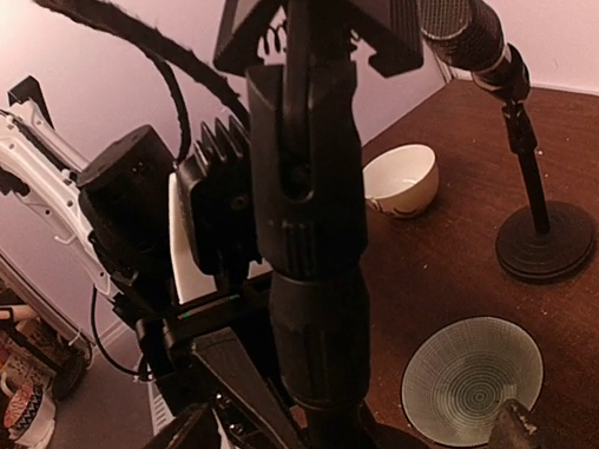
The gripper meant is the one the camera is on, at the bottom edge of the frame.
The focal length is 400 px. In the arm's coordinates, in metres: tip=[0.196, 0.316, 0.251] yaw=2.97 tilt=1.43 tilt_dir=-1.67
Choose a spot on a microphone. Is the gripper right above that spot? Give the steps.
Microphone: at (462, 32)
Spot straight below the gripper: below the image
Offset right in the image ≈ 0.084 m
Offset up in the image ≈ 0.157 m
Image right, in the arm's axes = (cos(yaw), sin(yaw)) = (cos(2.97), sin(2.97)) = (-0.985, 0.171)
Image up, in the arm's axes = (-sin(yaw), cos(yaw)) = (-0.171, -0.985)
Move = offset right × image right + offset up × image up = 0.084 × (-0.985, 0.171) + 0.157 × (-0.171, -0.985) = (-0.110, -0.140) m
Target = tip + move = (0.196, 0.316) + (-0.110, -0.140) = (0.086, 0.176) m
Length of the move = √((-0.110)² + (-0.140)²) = 0.178 m
Lined up (within 0.02 m)? 0.178 ≥ 0.02, so no
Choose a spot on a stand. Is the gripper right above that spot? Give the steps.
Stand: at (546, 239)
Spot straight below the gripper: below the image
Offset right in the image ≈ 0.122 m
Offset up in the image ≈ 0.257 m
Image right, in the arm's axes = (cos(yaw), sin(yaw)) = (cos(2.97), sin(2.97)) = (-0.985, 0.171)
Image up, in the arm's axes = (-sin(yaw), cos(yaw)) = (-0.171, -0.985)
Move = offset right × image right + offset up × image up = 0.122 × (-0.985, 0.171) + 0.257 × (-0.171, -0.985) = (-0.164, -0.232) m
Target = tip + move = (0.196, 0.316) + (-0.164, -0.232) = (0.032, 0.084) m
Length of the move = √((-0.164)² + (-0.232)²) = 0.284 m
Lined up (within 0.02 m)? 0.284 ≥ 0.02, so no
